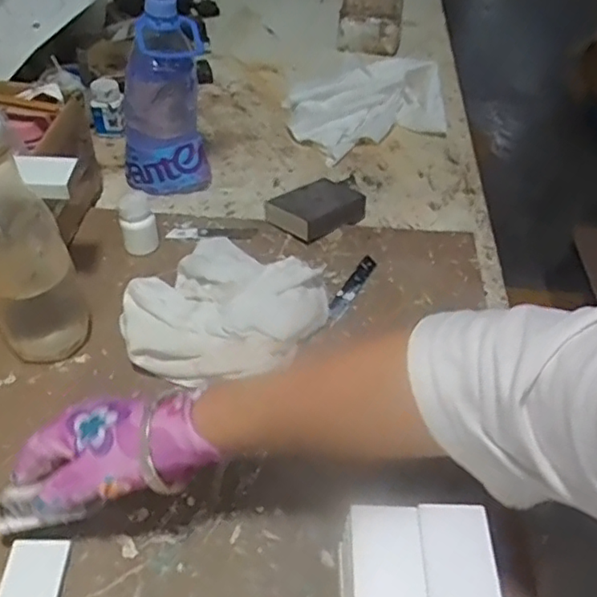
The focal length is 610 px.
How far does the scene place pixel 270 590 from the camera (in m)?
0.434

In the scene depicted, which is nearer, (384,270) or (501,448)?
(501,448)

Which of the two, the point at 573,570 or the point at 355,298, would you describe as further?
the point at 355,298

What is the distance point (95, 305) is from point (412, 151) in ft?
1.590

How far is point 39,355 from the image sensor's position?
57.0 centimetres

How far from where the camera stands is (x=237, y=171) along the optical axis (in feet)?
2.716

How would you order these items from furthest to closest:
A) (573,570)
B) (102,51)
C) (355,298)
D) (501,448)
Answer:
(102,51) → (355,298) → (573,570) → (501,448)

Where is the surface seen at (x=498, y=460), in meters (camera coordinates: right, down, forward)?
(0.106, 0.086, 0.325)

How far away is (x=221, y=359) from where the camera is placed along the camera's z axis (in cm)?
55.8

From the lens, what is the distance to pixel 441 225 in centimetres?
73.4

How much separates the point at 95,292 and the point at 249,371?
7.96 inches

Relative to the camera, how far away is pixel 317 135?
875 millimetres

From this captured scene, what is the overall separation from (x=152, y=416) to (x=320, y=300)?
0.259 m

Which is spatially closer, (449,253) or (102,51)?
(449,253)

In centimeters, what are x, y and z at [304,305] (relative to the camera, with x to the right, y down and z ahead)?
(0.6, 0.7, 59.4)

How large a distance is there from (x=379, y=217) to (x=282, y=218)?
0.432ft

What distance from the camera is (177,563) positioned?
1.460ft

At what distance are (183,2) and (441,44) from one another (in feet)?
1.723

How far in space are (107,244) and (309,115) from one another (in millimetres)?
367

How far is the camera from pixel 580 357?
0.281 m

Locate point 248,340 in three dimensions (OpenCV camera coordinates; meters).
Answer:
(-0.046, 0.039, 0.564)

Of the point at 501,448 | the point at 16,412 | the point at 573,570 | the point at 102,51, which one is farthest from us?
the point at 102,51

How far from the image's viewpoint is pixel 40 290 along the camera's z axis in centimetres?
51.5
